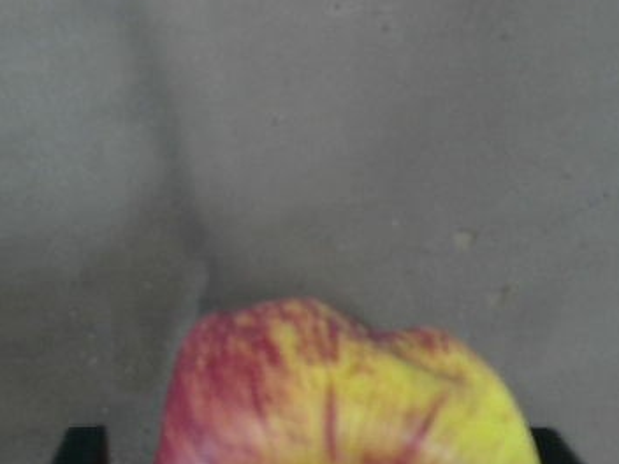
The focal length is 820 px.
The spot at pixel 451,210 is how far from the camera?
6.4 in
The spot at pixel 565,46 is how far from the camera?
6.2 in
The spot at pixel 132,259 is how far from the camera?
6.3 in
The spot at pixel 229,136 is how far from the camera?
6.1 in
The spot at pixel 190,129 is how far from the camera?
6.0 in
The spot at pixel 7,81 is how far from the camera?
5.8 in
